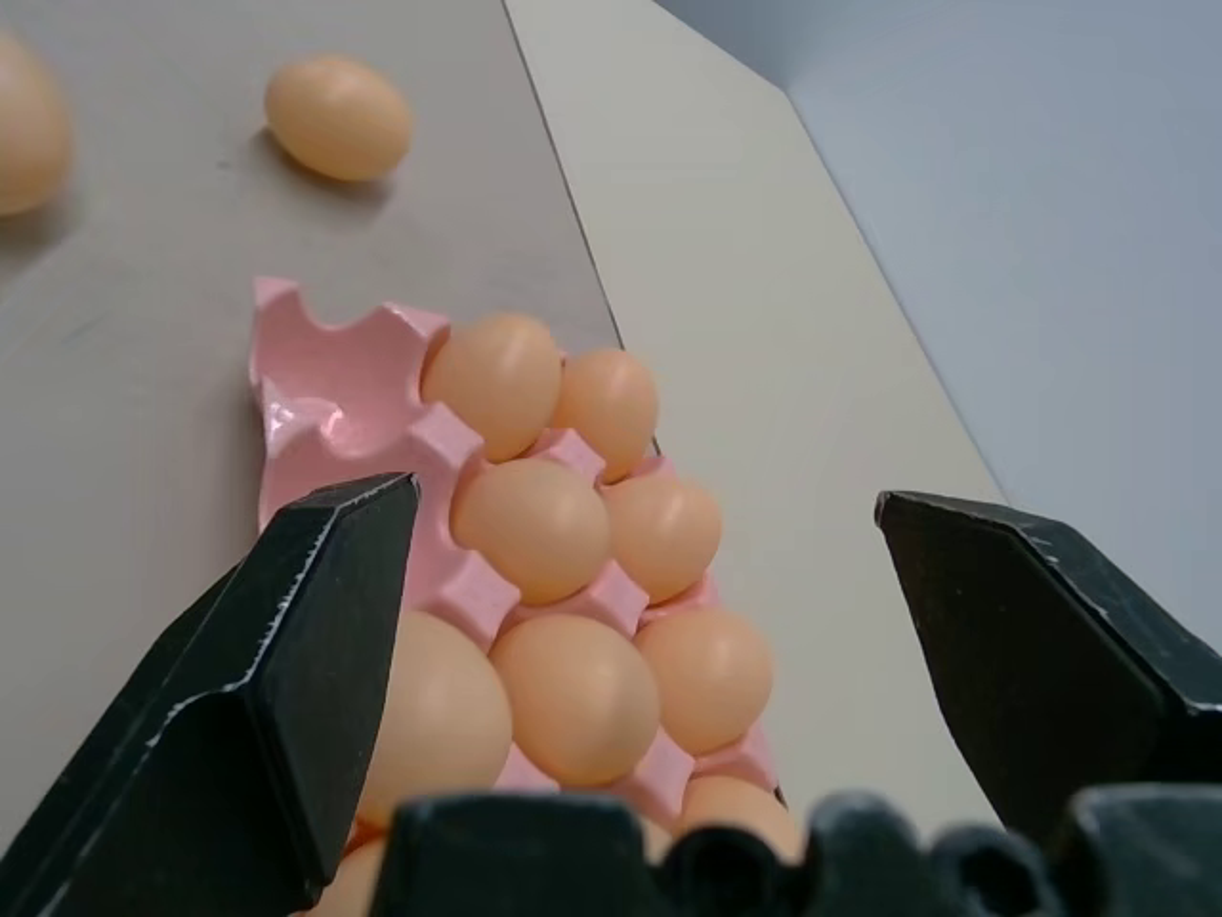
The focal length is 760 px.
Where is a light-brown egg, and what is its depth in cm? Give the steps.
Location: (337, 115)
Edges: (311, 169), (363, 65)
Size in the image = √((363 - 311)² + (169 - 65)²) = 116 px
Actual size ≈ 3.9 cm
Depth = focal length × actual size / size in the image = 760 × 3.9 / 116 = 25.6 cm
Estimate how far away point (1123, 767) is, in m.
0.061
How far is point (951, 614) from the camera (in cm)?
8.5
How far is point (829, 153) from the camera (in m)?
0.707
